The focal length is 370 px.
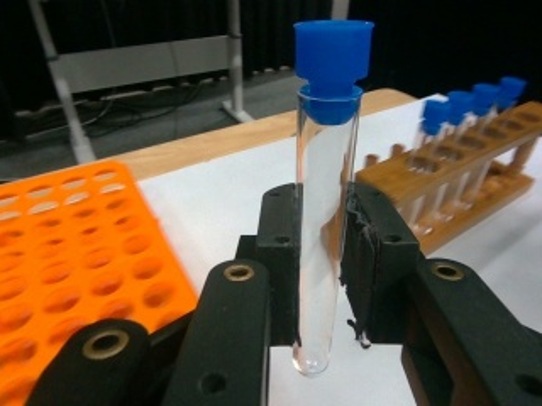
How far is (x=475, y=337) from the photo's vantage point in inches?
2.09

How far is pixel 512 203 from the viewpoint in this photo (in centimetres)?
35.4

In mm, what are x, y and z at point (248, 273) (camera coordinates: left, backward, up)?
(4, -73, -14)

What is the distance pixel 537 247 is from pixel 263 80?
2212 mm

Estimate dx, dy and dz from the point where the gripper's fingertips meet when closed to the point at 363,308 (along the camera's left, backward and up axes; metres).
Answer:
(-0.006, 0.030, -0.017)

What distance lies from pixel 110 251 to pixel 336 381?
0.15 meters

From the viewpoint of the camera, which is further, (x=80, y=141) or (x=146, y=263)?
(x=80, y=141)

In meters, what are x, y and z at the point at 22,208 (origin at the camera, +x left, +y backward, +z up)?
(0.169, -0.256, -0.004)

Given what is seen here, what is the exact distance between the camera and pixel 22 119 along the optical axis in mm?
1846

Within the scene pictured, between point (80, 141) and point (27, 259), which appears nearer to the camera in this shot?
point (27, 259)

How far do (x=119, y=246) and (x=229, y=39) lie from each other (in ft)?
5.33

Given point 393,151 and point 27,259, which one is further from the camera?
point 393,151

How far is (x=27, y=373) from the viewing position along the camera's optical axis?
0.542 ft

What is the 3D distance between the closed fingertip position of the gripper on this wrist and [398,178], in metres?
0.13

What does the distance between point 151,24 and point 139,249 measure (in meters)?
1.89

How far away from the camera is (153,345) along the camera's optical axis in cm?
6.3

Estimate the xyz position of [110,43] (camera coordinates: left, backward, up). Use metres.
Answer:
(0.733, -1.702, 0.735)

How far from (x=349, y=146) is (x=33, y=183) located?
0.28 meters

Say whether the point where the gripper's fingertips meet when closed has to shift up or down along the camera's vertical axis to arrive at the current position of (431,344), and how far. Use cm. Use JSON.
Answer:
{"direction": "down", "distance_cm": 2.0}

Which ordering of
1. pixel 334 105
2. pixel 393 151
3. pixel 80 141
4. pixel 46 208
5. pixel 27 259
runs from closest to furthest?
pixel 334 105
pixel 27 259
pixel 46 208
pixel 393 151
pixel 80 141

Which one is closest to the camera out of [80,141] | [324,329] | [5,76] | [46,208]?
[324,329]

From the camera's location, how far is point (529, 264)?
0.944ft

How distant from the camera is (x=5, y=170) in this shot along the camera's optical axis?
1.50 meters

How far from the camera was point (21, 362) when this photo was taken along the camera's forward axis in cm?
17.0

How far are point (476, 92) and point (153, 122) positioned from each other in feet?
5.83

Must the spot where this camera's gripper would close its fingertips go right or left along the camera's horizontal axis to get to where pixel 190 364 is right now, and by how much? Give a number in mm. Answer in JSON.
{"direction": "left", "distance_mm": 26}

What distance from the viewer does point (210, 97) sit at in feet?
6.91
